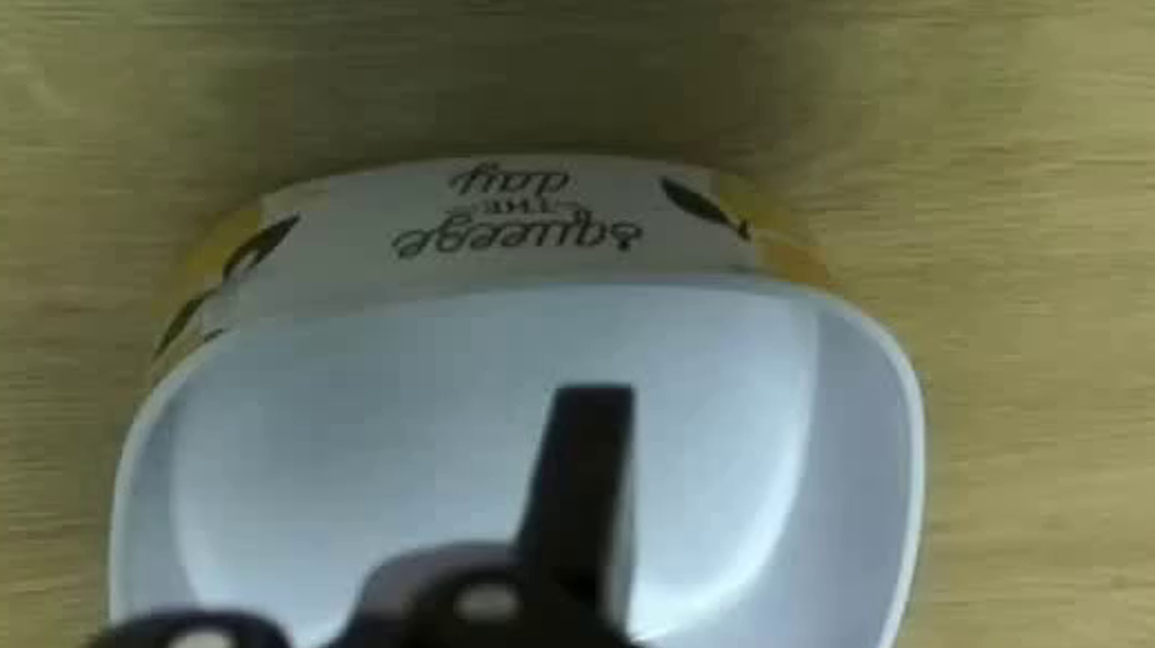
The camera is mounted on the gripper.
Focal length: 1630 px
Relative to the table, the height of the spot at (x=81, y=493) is 0 millimeters.
